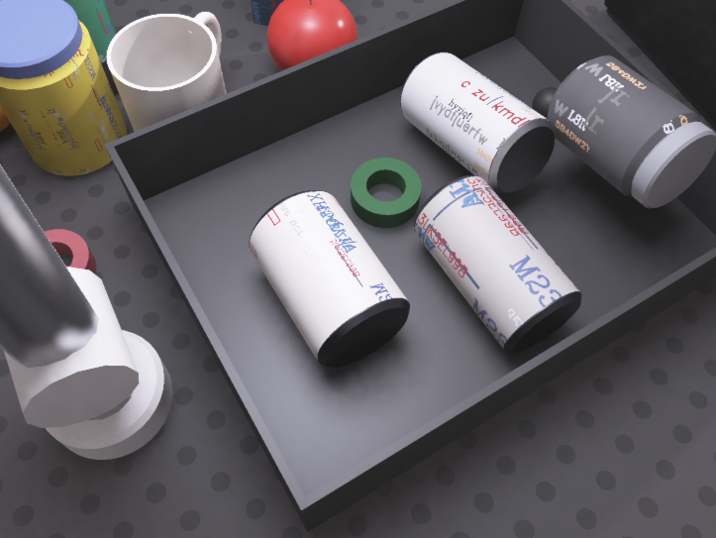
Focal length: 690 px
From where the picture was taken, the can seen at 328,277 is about 453 millimeters away.
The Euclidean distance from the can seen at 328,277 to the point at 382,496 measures 150 millimeters.
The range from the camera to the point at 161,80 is 609 millimeters.
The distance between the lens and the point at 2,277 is 293 millimeters.
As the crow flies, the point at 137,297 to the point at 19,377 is 161 millimeters.
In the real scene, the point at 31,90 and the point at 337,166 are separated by 241 millimeters, point to point.
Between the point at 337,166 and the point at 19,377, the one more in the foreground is the point at 19,377.
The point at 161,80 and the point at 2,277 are 360 millimeters apart.
